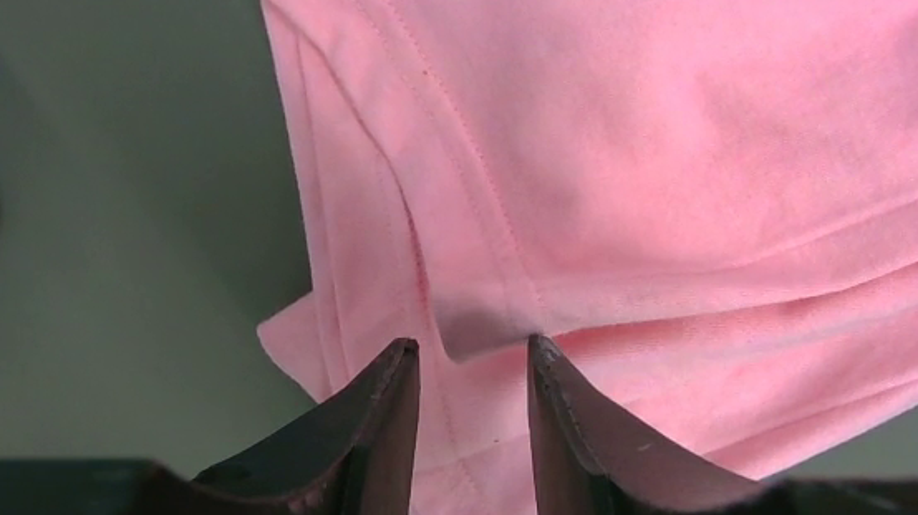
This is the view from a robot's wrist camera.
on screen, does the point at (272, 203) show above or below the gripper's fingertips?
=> Above
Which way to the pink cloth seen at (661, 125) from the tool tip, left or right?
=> Right
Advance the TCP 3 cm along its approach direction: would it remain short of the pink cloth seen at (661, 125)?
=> Yes
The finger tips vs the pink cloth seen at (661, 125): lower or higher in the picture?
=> Lower
